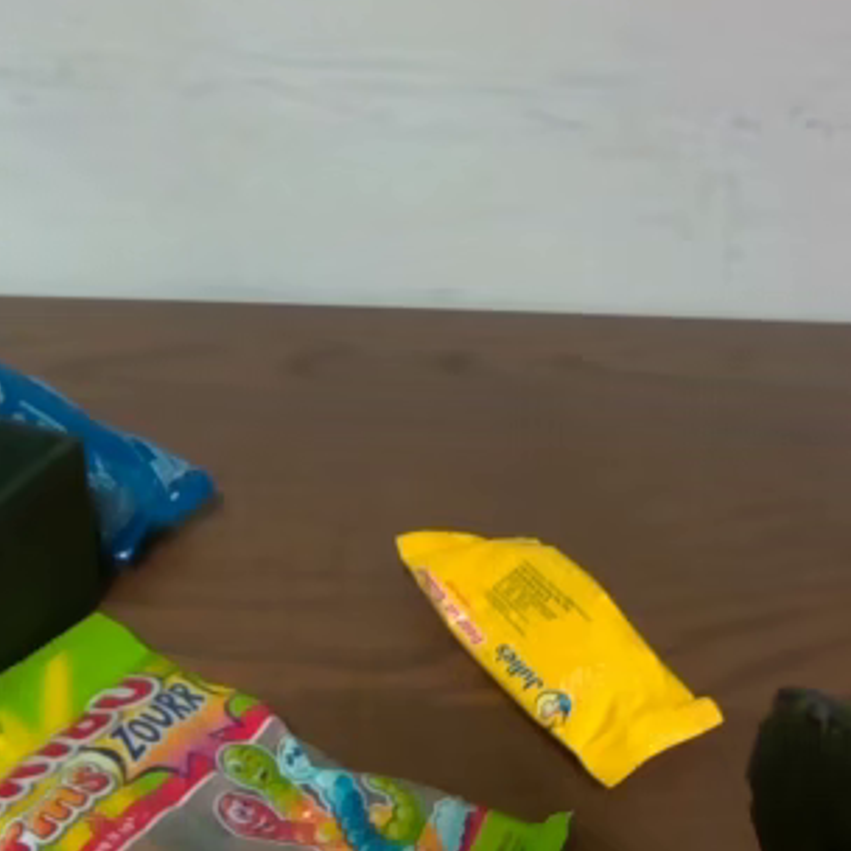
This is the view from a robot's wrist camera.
Q1. An arm moving in from the image's right side grabs the first object it reaches horizontally. Which is it, the blue packet at (135, 480) or the yellow packet at (552, 650)?
A1. The yellow packet.

Q2. Measuring horizontal pixel position from the image's left edge, is the blue packet at (135, 480) nearer to that edge than the yellow packet at (552, 650)?
A2. Yes.

Q3. After flipping this image so top swaps with bottom, is the Haribo bag at (186, 824) on the right or left?
A3. Left.

